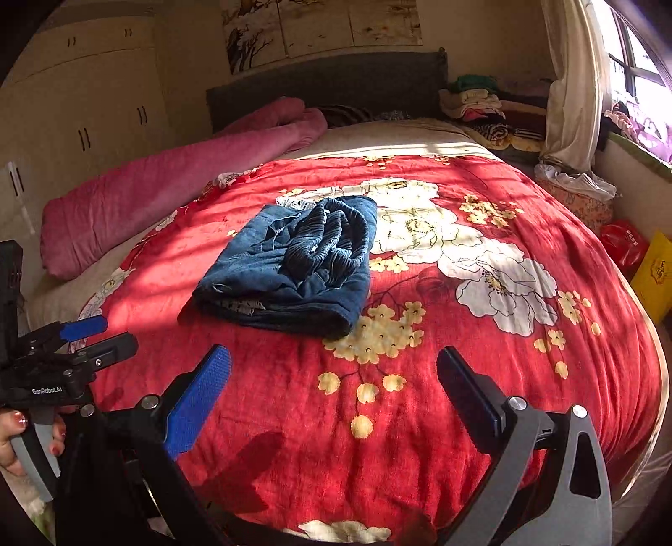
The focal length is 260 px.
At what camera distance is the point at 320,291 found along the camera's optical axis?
0.243 metres

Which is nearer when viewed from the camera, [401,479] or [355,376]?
[401,479]

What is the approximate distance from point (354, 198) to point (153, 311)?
32.2 centimetres

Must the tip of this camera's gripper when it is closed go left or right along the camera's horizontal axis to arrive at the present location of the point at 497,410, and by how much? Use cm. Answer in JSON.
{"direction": "right", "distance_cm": 5.1}

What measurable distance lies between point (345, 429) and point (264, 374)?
0.085 m

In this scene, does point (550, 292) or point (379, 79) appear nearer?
point (550, 292)

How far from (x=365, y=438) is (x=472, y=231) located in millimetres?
292

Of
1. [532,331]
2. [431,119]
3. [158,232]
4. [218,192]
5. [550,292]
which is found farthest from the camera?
[431,119]

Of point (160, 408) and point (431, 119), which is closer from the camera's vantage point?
point (160, 408)

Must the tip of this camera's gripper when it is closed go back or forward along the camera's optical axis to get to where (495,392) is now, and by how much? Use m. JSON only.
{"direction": "back", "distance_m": 0.059}

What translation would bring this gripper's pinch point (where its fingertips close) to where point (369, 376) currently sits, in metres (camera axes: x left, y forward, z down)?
(-0.027, 0.059, 0.041)

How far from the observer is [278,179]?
1.966ft

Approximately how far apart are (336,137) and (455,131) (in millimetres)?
624

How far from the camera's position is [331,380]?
0.191 meters

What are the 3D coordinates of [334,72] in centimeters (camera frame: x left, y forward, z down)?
(-0.5, 159.8, -164.7)

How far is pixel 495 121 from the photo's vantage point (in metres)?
1.153

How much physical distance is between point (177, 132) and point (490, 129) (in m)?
2.995

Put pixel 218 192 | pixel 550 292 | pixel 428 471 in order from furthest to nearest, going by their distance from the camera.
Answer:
pixel 218 192 > pixel 550 292 > pixel 428 471

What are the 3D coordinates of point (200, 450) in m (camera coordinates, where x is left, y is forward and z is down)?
(0.113, 0.160, 0.147)

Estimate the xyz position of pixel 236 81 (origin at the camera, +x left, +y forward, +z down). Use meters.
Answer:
(0.900, 1.751, -1.810)

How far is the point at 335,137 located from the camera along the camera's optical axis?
1.129m

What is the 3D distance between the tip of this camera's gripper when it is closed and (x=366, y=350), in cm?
8.5

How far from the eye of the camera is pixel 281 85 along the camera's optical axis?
1720 millimetres

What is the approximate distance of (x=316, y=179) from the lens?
0.565 metres

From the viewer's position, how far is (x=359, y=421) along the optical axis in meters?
0.162

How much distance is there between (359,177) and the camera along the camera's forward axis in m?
0.550

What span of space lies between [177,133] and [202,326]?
303.3 cm
